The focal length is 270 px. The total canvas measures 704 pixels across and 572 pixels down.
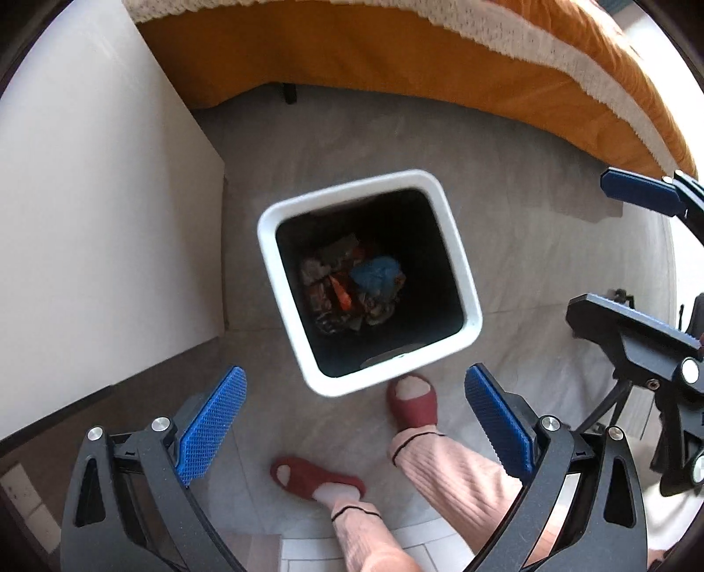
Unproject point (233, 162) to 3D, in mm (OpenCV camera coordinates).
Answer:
(-274, -302, 531)

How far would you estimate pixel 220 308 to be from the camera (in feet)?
1.45

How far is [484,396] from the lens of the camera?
0.290ft

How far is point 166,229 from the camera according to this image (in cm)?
25.6

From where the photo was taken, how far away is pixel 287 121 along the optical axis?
0.55 m

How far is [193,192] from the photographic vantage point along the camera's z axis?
12.85 inches

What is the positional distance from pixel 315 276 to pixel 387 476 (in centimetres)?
53.4

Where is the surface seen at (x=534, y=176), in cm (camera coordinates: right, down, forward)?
(56.1, -36.0, 63.8)

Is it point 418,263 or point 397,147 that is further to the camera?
point 397,147

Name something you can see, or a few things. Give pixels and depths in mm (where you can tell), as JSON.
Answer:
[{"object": "orange cover", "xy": [396, 57]}, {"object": "white square-rimmed trash bin", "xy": [458, 273], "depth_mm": 288}, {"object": "grey floor", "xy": [506, 176], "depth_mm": 622}, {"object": "white cabinet", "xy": [97, 220]}]

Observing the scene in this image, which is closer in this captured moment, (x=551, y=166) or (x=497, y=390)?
(x=497, y=390)

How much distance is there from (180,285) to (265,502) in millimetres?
612

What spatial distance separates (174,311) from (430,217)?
328mm

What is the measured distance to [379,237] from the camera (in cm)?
50.7

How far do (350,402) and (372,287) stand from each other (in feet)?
0.86

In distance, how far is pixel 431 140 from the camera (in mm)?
592

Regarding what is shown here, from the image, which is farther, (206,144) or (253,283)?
(253,283)

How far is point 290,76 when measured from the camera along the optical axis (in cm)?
39.7
